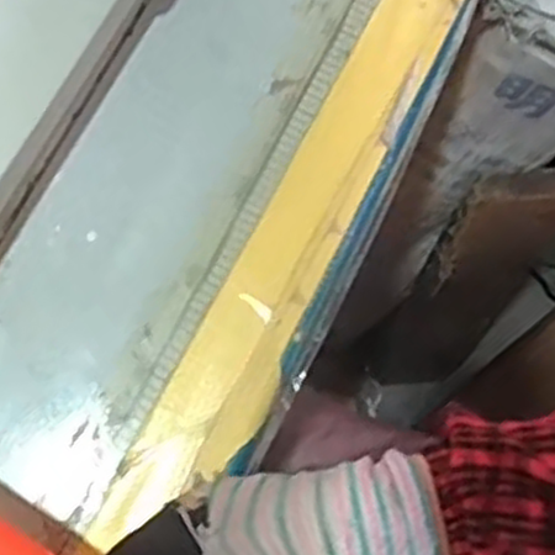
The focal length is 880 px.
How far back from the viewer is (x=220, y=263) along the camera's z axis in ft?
1.402

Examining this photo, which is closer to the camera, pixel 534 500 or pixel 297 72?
pixel 534 500

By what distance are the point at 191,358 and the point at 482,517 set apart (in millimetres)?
155

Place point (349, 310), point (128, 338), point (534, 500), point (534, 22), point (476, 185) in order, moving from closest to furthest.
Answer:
point (534, 500), point (128, 338), point (534, 22), point (476, 185), point (349, 310)

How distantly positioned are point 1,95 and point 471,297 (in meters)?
0.633

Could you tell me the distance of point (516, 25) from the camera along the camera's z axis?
544 mm

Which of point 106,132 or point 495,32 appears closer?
point 106,132

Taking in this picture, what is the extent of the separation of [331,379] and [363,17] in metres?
0.759

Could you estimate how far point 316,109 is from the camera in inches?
17.63

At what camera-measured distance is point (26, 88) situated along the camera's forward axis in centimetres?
37.9

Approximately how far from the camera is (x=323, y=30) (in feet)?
1.515

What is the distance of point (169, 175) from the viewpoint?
43.4 centimetres

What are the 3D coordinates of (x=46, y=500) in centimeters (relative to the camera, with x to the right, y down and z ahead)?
(-10.4, 9.9, 39.8)

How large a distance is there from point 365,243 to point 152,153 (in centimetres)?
11.7

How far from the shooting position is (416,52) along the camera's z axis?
452 mm

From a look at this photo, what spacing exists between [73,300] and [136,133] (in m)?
0.090

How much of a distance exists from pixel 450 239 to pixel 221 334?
1.223 ft

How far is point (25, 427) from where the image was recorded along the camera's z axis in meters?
0.404

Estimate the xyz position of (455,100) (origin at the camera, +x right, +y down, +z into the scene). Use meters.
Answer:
(0.128, -0.127, 0.633)

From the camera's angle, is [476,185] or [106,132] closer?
[106,132]

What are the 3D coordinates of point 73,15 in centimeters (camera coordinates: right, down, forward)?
(-9.4, -12.0, 39.0)

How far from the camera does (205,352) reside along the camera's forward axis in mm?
417

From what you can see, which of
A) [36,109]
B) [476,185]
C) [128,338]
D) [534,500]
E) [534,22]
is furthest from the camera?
[476,185]
